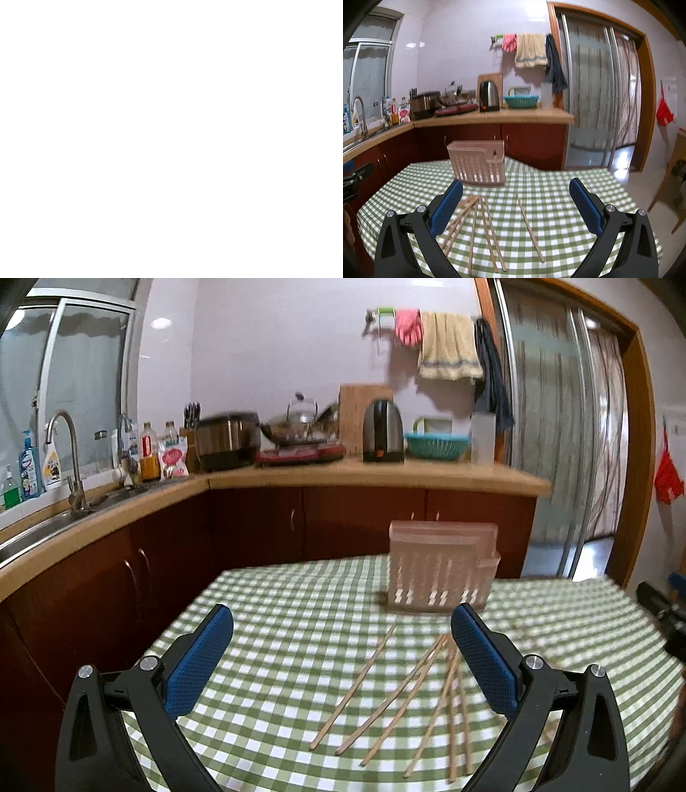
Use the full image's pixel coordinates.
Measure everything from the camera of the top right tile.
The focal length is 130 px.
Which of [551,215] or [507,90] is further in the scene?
[507,90]

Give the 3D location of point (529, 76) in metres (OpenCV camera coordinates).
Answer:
(0.138, -0.647, 1.129)

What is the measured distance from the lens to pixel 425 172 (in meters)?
0.50

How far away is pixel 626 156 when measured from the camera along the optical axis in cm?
153.7

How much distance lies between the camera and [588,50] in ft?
3.69

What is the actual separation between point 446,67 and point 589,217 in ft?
5.47

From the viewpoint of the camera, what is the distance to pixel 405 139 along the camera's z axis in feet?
2.41

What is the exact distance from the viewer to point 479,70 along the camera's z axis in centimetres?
115.7

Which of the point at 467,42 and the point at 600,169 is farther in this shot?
the point at 467,42

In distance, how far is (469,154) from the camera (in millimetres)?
383

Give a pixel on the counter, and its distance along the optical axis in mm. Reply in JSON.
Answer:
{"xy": [493, 116], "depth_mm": 713}

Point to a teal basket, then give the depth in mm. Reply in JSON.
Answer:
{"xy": [521, 100], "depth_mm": 949}

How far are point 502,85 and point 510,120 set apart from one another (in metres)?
0.63

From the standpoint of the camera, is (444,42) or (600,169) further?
(444,42)

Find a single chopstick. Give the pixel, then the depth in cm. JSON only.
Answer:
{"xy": [529, 227], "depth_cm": 26.9}

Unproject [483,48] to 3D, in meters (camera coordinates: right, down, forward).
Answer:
(-0.322, -0.988, 1.067)

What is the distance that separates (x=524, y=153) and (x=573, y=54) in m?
1.36

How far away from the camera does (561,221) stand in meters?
0.28

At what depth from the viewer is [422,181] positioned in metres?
0.43

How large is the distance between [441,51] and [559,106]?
1527 mm
